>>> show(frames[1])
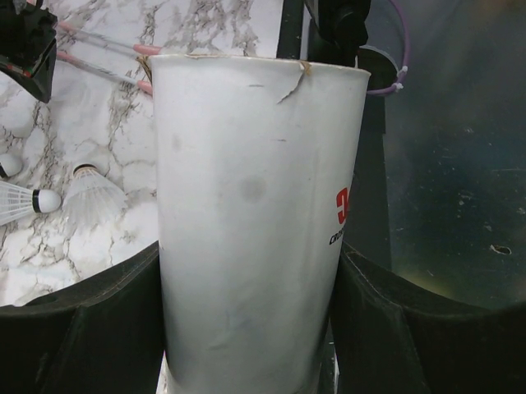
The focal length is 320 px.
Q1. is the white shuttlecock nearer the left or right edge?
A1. left

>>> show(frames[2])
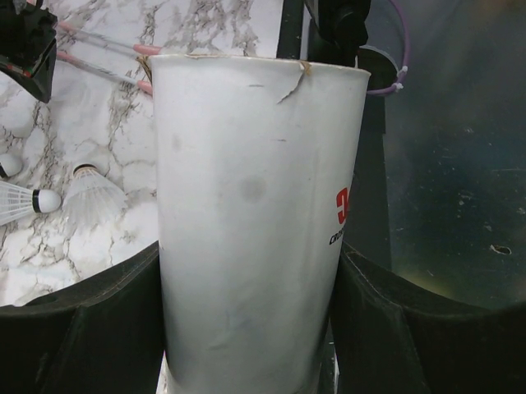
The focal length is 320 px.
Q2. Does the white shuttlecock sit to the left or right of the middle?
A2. left

